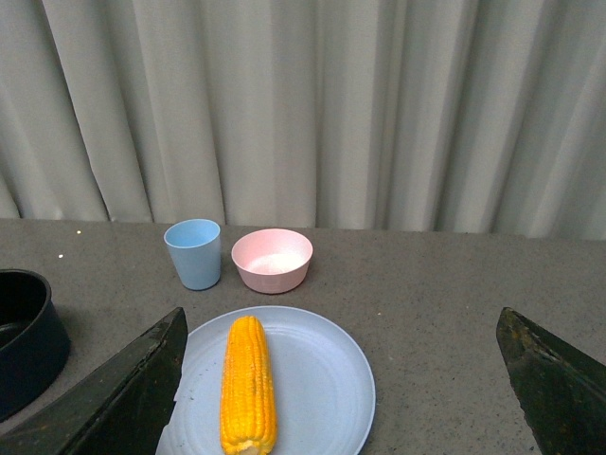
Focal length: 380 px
1. In which direction and by how much should the end effector translate sideways to align with the corn near column 249, row 422? A rough figure will do.
left 55 mm
2. the depth at the corn near column 249, row 422? A rough figure will do.
around 322 mm
